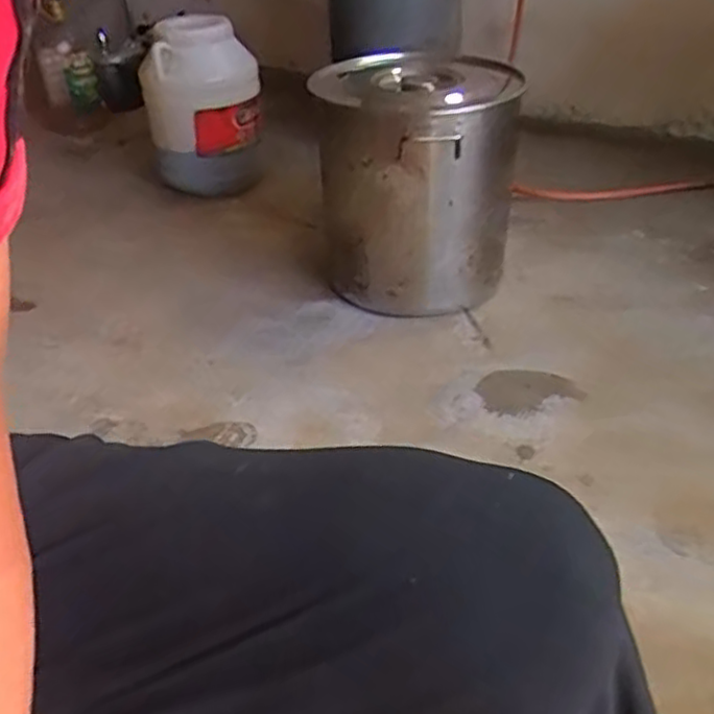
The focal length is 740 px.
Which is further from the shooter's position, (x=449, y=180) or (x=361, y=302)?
(x=361, y=302)

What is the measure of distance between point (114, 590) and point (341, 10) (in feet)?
4.830

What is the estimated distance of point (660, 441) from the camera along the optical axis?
1023mm

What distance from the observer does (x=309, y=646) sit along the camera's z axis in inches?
9.87

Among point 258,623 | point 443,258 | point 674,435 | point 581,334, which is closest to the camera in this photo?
point 258,623

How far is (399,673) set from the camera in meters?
0.245

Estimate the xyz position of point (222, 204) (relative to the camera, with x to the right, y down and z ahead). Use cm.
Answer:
(-28.4, -32.3, 155.5)

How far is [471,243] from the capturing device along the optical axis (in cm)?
115.2

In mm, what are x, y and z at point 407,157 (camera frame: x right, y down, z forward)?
(71, -282, 1038)

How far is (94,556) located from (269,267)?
1168 mm

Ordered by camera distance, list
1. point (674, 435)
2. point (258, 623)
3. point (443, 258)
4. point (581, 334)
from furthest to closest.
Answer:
point (581, 334)
point (443, 258)
point (674, 435)
point (258, 623)

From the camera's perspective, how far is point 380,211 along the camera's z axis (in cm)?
111.5

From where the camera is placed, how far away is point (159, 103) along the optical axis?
4.772 ft

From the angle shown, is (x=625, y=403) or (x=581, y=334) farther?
(x=581, y=334)

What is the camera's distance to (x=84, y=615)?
0.271 metres

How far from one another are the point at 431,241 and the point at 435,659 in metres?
0.932

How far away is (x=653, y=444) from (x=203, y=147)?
1.003 m

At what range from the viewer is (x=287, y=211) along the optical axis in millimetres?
1558

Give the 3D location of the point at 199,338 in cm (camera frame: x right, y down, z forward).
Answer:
(-25.5, -3.0, 119.6)

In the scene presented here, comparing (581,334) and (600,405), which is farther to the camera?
(581,334)

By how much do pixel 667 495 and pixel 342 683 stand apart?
2.758 feet

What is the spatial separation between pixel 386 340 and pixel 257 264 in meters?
0.402

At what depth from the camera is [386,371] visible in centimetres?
110.4
